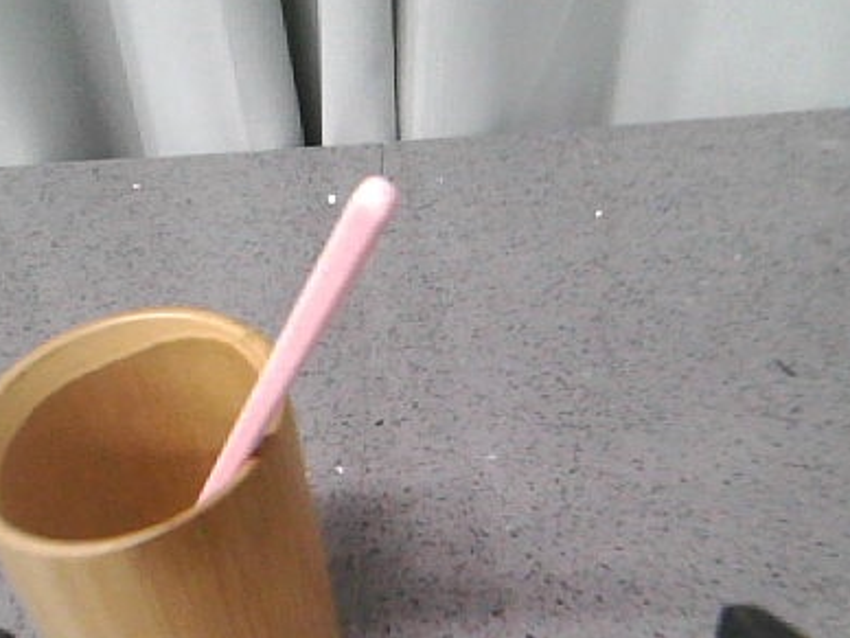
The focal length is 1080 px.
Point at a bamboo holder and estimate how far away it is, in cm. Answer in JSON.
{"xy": [165, 564], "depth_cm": 24.0}
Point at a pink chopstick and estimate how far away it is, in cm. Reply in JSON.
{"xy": [303, 338], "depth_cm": 20.8}
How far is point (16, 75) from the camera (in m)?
0.583
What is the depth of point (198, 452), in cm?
31.7
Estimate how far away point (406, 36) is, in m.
0.557
